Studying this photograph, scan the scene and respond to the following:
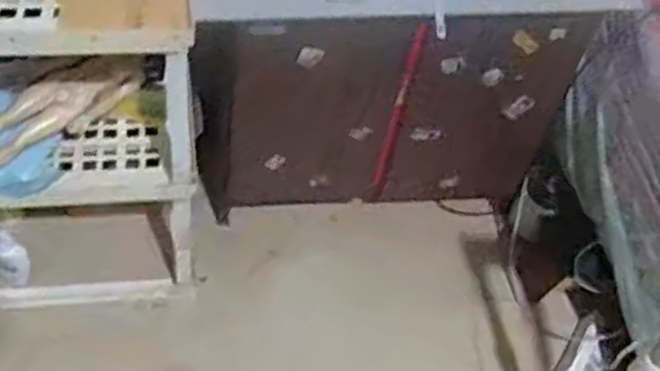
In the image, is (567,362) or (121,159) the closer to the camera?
(121,159)

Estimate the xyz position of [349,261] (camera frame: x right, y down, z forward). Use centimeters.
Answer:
(4.4, 17.2, 177.3)

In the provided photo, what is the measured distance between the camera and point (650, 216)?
147.2 cm

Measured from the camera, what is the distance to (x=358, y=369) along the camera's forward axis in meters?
1.659

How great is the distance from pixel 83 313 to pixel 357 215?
652 mm

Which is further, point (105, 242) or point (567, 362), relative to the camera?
point (105, 242)

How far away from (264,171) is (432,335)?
51.5 cm

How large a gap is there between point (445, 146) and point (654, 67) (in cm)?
44.9

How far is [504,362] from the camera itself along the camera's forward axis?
5.605ft

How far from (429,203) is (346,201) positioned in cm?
21.3

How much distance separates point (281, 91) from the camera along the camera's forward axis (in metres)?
1.455

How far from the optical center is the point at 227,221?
171.4 cm

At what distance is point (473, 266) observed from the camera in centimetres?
180.4

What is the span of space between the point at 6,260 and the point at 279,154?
60.2 cm

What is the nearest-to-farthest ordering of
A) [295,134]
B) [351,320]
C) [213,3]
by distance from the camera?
1. [213,3]
2. [295,134]
3. [351,320]

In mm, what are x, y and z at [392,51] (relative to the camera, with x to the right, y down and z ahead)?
(117, -252, 1436)

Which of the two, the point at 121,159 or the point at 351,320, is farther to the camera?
the point at 351,320

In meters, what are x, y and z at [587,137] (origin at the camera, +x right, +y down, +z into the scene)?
(0.523, -0.099, 1.582)

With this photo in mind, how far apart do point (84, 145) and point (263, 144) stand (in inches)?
13.91

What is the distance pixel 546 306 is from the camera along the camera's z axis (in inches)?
69.04

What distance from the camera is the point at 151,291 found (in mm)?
1632

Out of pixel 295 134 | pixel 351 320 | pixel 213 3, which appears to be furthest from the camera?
pixel 351 320

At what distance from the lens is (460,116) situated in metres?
1.637
